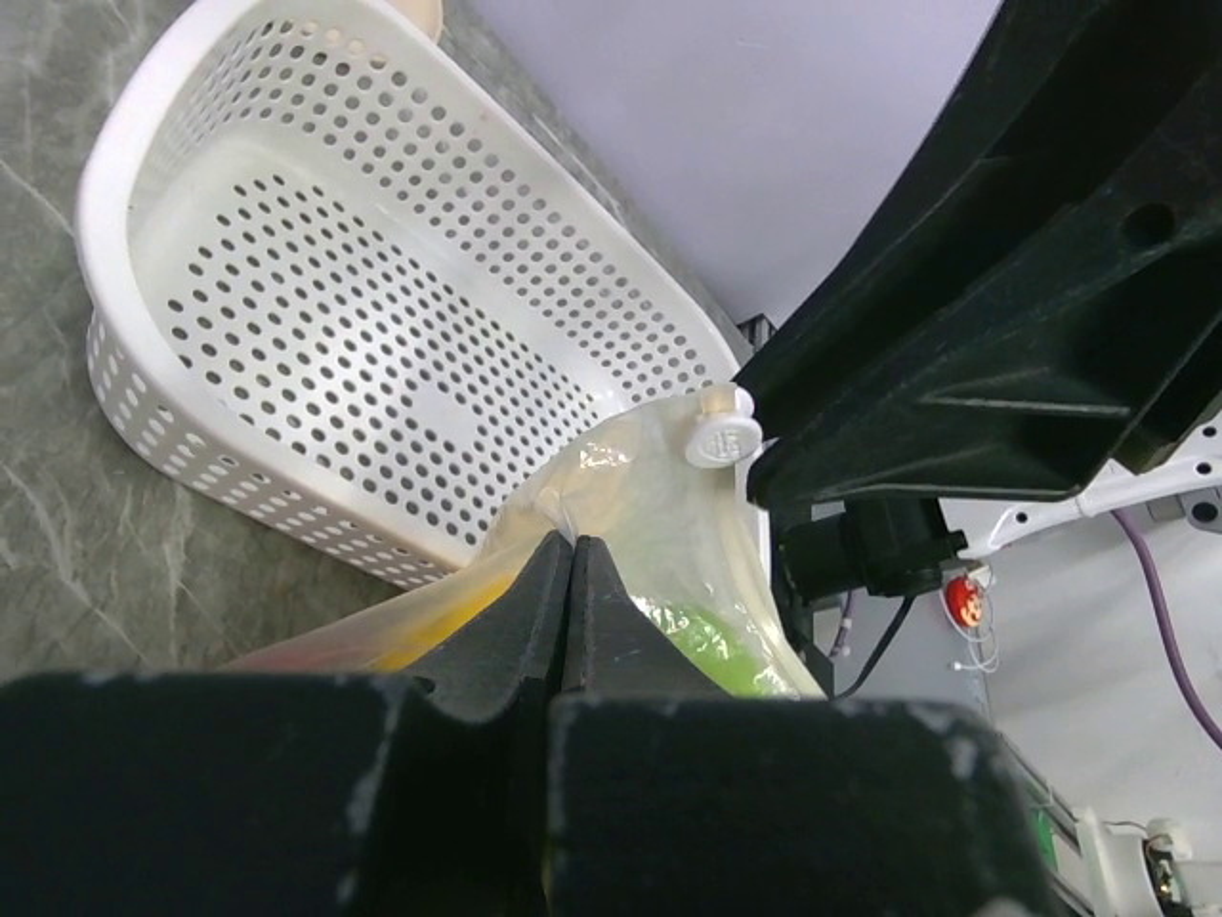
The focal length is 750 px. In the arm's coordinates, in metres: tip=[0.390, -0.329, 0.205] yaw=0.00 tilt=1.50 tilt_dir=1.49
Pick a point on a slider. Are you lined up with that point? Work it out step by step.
Slider: pixel (724, 430)
Where the gripper would land if lowered vertically: (202, 714)
Offset right in the picture ≈ 0.014 m
Offset up in the picture ≈ 0.024 m
Picture right, in the arm's axes = (cos(yaw), sin(yaw)) = (cos(0.00), sin(0.00)) = (1.000, 0.000)
Picture up, in the arm's axes = (-sin(yaw), cos(yaw)) = (0.000, 1.000)
Move = offset right * picture right + offset up * picture up = 0.014 * (1.000, 0.000) + 0.024 * (0.000, 1.000) = (0.014, 0.024) m
Goal = tip + move = (0.390, -0.329) + (0.014, 0.024) = (0.404, -0.305) m
Distance to move = sqrt(0.014^2 + 0.024^2) = 0.028 m
Lined up (within 0.02 m)? 0.028 >= 0.02, so no
